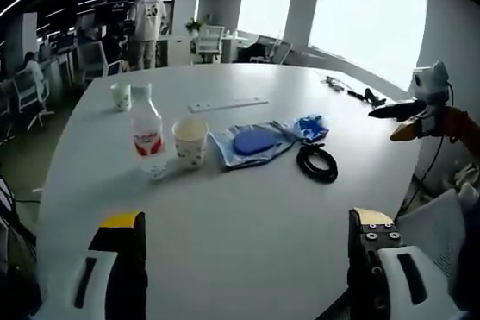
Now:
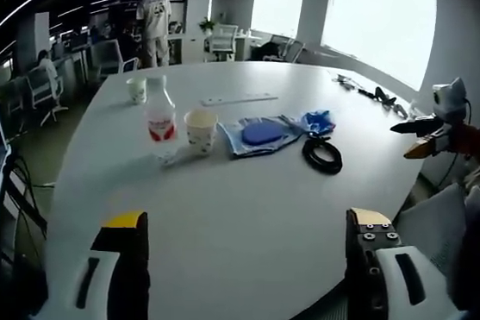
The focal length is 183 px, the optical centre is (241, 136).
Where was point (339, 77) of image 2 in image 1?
[328, 78]
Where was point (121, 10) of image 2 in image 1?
[109, 11]
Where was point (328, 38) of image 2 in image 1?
[316, 39]
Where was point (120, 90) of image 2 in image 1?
[104, 97]
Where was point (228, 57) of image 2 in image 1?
[215, 58]
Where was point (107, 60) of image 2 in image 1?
[92, 62]
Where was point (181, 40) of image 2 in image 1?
[167, 41]
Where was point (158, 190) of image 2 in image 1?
[148, 207]
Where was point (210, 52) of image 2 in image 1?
[196, 53]
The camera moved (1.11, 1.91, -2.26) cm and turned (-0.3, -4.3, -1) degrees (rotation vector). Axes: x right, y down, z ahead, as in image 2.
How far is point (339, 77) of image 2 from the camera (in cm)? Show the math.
Same point in image 1: (328, 78)
Lens distortion: too large to triangulate
Depth by eye: about 121.8 cm
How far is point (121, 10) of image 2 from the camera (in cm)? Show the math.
Same point in image 1: (109, 11)
Lens distortion: too large to triangulate
Depth by eye: about 203.5 cm
